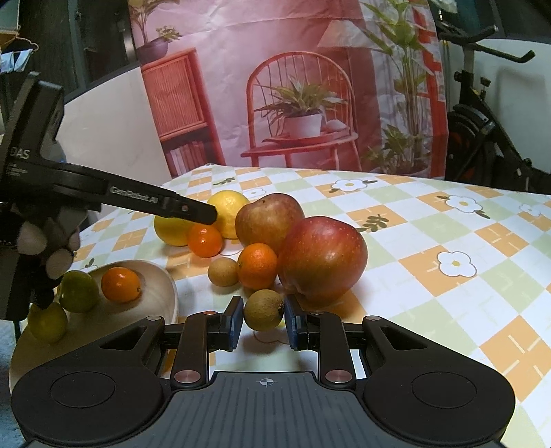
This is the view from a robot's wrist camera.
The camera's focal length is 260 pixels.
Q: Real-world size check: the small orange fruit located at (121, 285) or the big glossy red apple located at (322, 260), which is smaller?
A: small orange fruit
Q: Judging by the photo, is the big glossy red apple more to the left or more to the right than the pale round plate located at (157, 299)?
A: right
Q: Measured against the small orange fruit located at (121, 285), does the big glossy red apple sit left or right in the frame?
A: right
